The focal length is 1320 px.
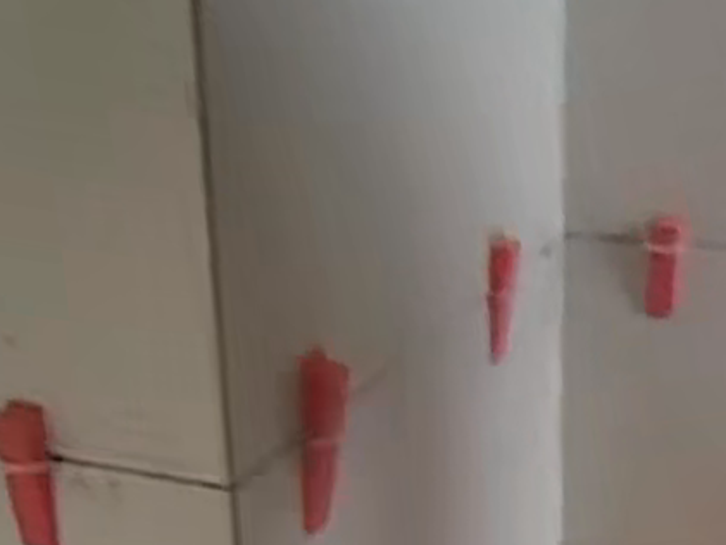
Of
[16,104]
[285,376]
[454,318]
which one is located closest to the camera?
[16,104]

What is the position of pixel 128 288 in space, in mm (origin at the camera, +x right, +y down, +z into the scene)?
(-117, 8, 673)

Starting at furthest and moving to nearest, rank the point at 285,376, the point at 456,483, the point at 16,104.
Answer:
the point at 456,483 → the point at 285,376 → the point at 16,104

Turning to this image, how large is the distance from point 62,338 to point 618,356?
1.378 ft

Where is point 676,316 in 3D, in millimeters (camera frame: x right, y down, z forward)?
(221, 31, 919)

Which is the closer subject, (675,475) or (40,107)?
(40,107)

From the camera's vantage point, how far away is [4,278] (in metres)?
0.666

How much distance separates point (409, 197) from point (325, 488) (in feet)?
0.674

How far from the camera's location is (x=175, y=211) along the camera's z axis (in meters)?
0.660

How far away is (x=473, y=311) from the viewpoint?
83.7 cm

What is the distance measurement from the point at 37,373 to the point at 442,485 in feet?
1.097

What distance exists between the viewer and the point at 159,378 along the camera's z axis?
0.694m

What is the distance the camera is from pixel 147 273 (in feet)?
2.200

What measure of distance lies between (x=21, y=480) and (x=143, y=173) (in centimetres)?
15.6

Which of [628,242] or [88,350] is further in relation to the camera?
[628,242]

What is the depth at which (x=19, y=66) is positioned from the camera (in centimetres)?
59.9

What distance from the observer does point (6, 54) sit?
1.950 feet

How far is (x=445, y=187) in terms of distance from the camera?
764 mm

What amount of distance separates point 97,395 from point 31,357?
0.040 m

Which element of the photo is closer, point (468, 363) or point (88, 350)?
point (88, 350)

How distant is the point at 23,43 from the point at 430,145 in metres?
0.242

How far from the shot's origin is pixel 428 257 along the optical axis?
0.795 metres

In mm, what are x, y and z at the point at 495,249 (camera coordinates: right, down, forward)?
(81, -14, 806)
